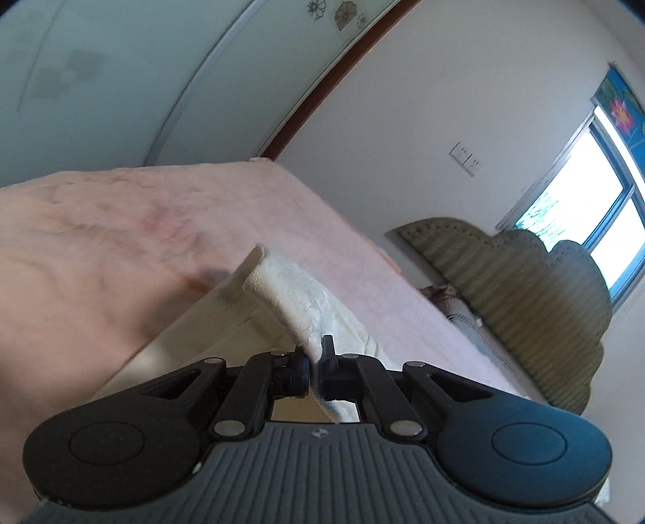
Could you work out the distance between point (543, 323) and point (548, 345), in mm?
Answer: Roughly 168 mm.
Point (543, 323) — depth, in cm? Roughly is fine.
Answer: Roughly 134 cm.
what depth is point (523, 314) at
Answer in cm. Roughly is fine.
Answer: Roughly 136 cm.
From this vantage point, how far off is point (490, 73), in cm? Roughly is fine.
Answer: Roughly 110 cm.
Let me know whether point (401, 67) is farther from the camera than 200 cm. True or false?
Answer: False.
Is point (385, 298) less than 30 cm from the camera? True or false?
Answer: False.
